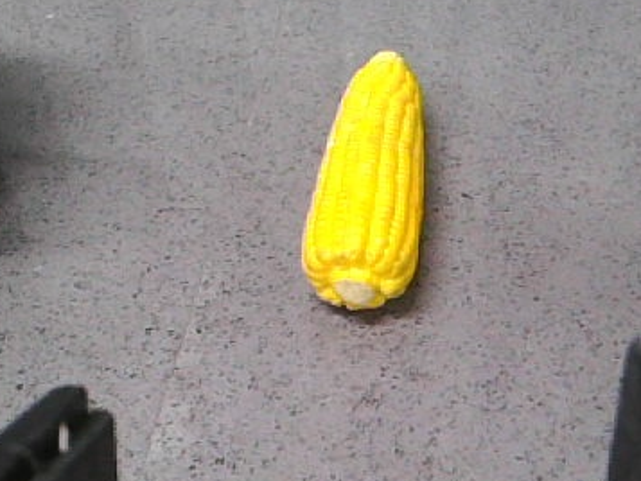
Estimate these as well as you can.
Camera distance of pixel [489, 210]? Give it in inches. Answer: About 17.4 inches
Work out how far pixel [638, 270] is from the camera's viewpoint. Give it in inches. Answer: About 16.1 inches
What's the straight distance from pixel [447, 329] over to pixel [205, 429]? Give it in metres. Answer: About 0.112 metres
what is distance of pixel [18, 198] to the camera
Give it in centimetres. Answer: About 46.1 centimetres
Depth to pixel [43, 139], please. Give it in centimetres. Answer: About 49.7 centimetres
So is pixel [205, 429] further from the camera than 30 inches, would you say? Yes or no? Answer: No
